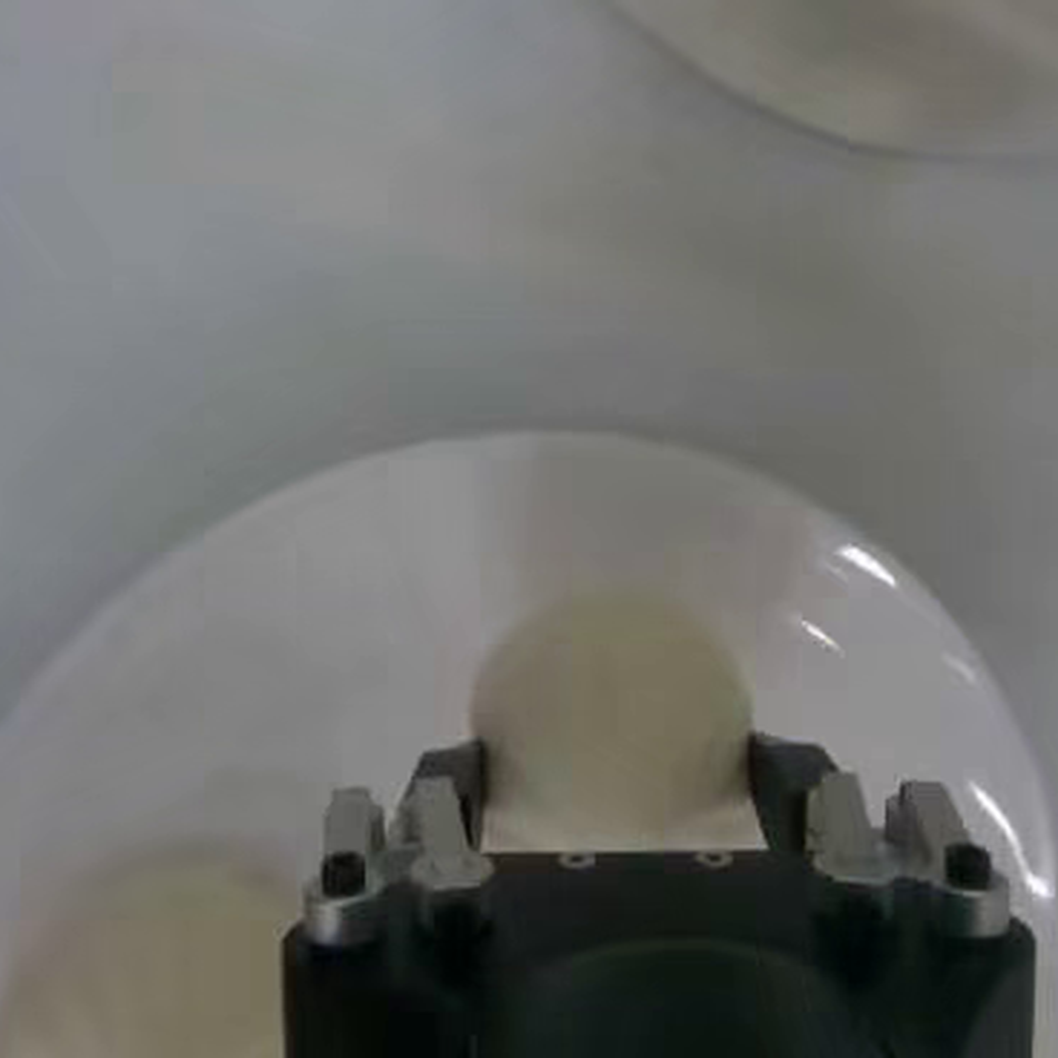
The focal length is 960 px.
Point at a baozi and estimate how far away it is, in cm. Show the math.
Pixel: (616, 697)
Opposite edges: (473, 728), (751, 712)
Size in pixels = √((751 − 473)² + (728 − 712)²) = 278 px
Actual size ≈ 6.7 cm
Depth = focal length × actual size / size in pixels = 960 × 6.7 / 278 = 23.1 cm
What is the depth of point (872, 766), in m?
0.273
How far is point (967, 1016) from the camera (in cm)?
13.4
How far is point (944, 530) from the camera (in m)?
0.284
